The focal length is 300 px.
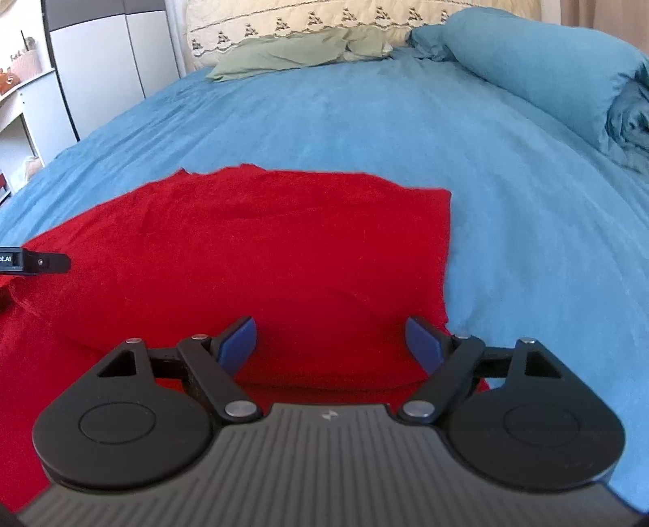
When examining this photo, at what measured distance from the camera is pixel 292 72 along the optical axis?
2.495 ft

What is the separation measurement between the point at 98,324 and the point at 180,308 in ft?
0.209

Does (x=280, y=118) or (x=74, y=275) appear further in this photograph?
(x=280, y=118)

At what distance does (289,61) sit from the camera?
31.58 inches

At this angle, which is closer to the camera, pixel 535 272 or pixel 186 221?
pixel 535 272

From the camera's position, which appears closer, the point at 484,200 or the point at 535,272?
the point at 535,272

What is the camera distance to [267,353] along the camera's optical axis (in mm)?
127

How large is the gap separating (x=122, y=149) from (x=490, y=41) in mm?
804

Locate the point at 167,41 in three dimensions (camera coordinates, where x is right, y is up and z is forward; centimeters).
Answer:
(-85.3, 112.5, 112.1)

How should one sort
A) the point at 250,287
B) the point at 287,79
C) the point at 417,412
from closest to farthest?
the point at 417,412
the point at 250,287
the point at 287,79

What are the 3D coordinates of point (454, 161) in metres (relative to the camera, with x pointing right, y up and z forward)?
(0.117, 0.088, 0.258)

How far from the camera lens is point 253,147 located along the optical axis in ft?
1.084

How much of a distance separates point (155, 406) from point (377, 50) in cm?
101.4

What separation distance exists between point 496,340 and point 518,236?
85 mm

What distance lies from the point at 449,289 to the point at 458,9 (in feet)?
4.655

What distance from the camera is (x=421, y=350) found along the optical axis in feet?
0.354

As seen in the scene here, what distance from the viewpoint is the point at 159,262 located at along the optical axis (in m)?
0.184

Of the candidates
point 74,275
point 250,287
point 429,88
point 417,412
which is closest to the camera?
point 417,412

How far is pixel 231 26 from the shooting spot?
100.9 cm

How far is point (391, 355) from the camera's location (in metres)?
0.123

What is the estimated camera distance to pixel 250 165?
0.283 metres

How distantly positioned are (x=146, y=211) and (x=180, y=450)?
9.16 inches

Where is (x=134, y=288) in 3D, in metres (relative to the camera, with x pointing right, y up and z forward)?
(-0.129, -0.022, 0.169)
